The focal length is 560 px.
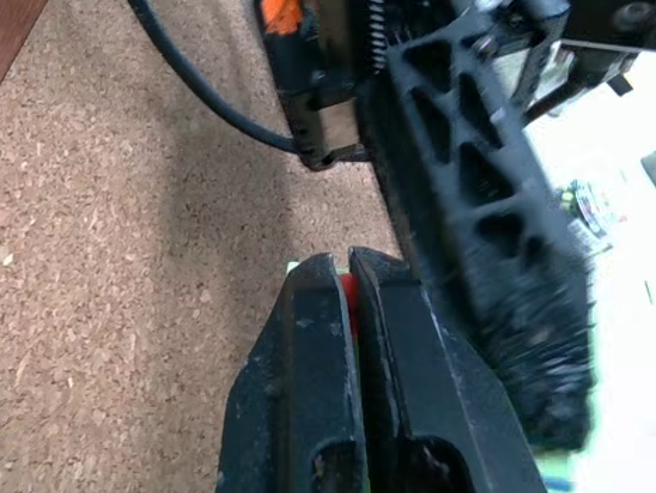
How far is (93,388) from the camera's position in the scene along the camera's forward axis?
13.3 centimetres

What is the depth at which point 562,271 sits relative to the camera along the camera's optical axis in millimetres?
82

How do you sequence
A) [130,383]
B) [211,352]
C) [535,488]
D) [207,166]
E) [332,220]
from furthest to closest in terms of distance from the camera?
[332,220] > [207,166] > [211,352] > [130,383] > [535,488]

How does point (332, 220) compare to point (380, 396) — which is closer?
point (380, 396)

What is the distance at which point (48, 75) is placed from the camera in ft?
0.519

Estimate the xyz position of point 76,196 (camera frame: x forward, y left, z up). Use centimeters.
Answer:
(15.0, 7.0, 1.4)

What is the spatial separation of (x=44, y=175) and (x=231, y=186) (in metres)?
0.064

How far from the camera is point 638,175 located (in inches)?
20.99

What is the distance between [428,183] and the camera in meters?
0.088

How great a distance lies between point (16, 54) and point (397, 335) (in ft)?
0.477

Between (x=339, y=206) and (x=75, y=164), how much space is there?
0.109 meters

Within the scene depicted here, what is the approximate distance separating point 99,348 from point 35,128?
64 millimetres

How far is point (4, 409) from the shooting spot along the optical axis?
0.119m

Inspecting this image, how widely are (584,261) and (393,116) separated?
0.038 meters

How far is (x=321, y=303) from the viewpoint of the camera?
2.94 inches

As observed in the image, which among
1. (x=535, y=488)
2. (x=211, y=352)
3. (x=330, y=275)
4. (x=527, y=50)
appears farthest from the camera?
(x=211, y=352)

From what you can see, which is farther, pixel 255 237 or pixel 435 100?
pixel 255 237

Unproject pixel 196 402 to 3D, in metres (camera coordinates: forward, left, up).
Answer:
(0.152, 0.036, -0.042)

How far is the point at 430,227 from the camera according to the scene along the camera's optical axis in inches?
3.50

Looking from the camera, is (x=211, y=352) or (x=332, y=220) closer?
(x=211, y=352)

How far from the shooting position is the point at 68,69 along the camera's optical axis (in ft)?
0.538

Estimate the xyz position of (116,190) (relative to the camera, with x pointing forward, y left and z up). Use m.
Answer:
(0.159, 0.062, 0.016)

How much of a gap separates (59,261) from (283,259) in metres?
0.078
